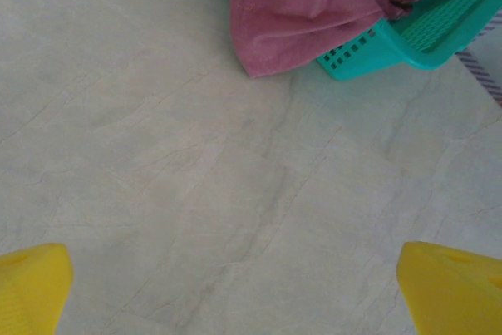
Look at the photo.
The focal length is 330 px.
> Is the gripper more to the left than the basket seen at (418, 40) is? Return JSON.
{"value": true}
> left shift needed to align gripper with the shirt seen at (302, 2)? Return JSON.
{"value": false}
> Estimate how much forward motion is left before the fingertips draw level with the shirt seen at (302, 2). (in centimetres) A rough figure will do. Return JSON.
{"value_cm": 19}
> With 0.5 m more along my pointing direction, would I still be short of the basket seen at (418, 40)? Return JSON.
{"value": false}
